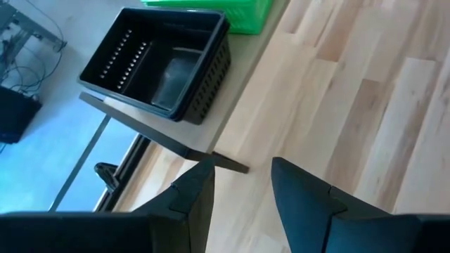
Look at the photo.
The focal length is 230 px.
Operator: Which way does the black basket located at column 158, row 66 have to go in the picture to reach the green basket located at column 246, row 11? Up or down?
Robot: up
Operator: In the camera view, which horizontal direction from the black basket located at column 158, row 66 is the gripper in?
Robot: right
Operator: The black basket located at column 158, row 66 is the target. Which way does the green basket located at column 246, row 11 have to move in the image to reach it, right or left?
Robot: left
